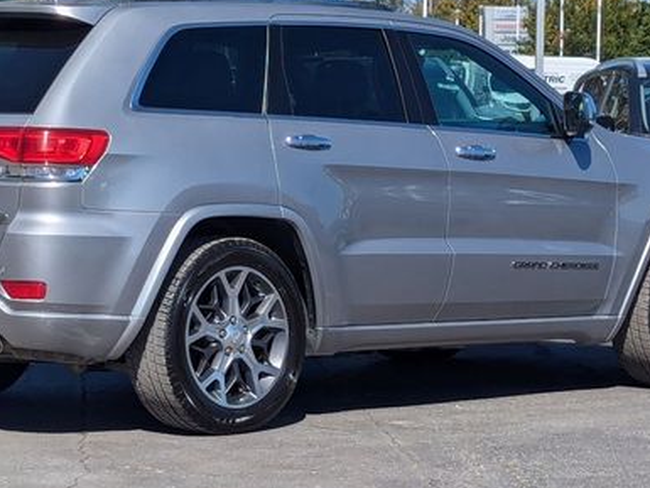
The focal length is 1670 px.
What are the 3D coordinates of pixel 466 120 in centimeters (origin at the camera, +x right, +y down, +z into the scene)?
(68, -59, 803)

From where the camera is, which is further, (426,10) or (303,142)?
(426,10)

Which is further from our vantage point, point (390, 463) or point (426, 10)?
point (426, 10)

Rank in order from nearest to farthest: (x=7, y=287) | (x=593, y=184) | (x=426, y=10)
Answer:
(x=7, y=287), (x=593, y=184), (x=426, y=10)

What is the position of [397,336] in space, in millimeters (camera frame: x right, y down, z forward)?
(333, 426, 7684)

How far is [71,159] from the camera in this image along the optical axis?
260 inches

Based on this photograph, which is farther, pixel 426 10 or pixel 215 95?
pixel 426 10

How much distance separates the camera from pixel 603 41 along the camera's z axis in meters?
29.4

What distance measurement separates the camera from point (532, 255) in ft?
26.4

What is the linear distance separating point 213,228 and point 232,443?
0.92m

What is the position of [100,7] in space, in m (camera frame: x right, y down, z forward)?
(-0.95, -1.00, 7.04)

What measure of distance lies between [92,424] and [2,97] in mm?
1569

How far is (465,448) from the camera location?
7.11 metres

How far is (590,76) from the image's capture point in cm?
1394

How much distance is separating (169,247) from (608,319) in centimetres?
262

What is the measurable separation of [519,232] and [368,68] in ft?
3.54

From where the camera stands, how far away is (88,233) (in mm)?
6608

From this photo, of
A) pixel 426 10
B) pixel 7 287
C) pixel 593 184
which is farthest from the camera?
pixel 426 10

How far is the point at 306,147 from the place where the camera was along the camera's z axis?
23.9ft

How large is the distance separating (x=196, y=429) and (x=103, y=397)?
123cm

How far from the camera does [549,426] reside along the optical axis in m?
7.66

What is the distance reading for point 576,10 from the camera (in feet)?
125

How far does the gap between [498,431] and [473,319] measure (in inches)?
25.2
